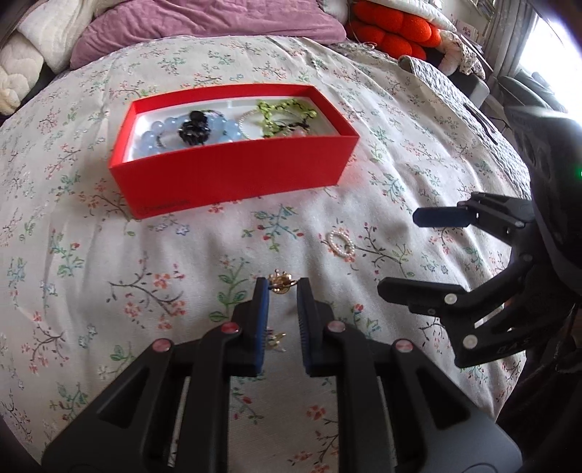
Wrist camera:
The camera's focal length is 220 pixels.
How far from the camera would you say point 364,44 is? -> The depth is 20.9in.
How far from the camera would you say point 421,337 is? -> The depth is 4.9in.
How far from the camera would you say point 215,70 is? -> The depth is 10.6in.
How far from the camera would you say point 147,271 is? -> The depth is 4.9in.
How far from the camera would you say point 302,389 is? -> The depth is 4.2in.
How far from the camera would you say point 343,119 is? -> The depth is 6.5in.
